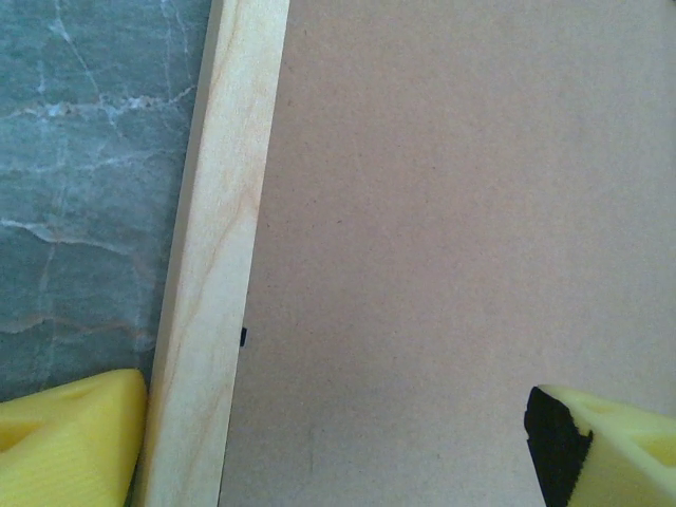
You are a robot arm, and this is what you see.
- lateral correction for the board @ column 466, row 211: right
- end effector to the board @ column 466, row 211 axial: 6.8 cm
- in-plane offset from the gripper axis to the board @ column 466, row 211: 4.4 cm right, then 2.2 cm up
